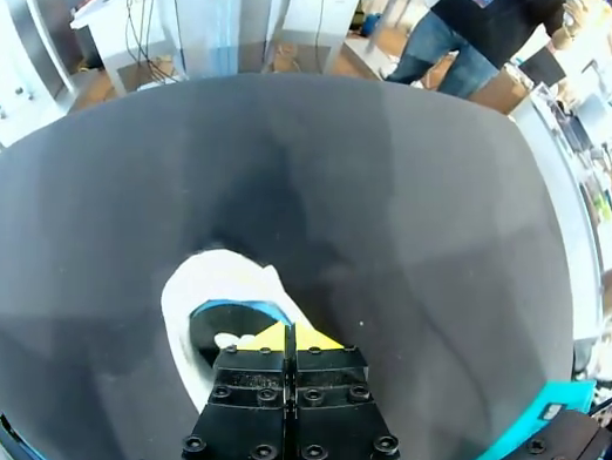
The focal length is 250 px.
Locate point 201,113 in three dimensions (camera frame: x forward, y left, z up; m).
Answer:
(0.258, 0.126, 0.142)

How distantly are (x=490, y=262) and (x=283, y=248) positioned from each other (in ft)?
0.98

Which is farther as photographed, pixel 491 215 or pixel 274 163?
pixel 491 215

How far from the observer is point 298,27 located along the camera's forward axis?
2.552 feet

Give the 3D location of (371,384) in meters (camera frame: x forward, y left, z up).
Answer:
(0.206, -0.067, -0.152)

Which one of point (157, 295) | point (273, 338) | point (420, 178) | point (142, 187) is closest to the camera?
point (273, 338)

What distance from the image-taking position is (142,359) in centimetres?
16.8

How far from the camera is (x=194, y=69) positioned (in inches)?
21.32

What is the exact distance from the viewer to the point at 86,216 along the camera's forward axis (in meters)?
0.19

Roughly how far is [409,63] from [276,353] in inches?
46.30

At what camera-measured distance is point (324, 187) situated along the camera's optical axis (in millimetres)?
260

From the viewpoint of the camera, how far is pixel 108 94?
1.03m

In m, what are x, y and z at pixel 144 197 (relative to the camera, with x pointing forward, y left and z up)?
(0.215, 0.165, 0.033)

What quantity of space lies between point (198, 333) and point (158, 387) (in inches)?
5.26

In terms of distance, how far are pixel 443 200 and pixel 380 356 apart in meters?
0.21

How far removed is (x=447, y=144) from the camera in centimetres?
33.5

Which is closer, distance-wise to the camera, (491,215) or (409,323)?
(409,323)

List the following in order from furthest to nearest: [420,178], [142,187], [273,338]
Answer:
[420,178]
[142,187]
[273,338]

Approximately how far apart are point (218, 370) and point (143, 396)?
0.593 feet

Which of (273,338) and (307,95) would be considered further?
(307,95)

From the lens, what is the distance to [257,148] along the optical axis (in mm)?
258

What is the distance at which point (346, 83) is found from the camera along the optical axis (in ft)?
1.07

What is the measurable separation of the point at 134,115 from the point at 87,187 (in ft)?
0.36
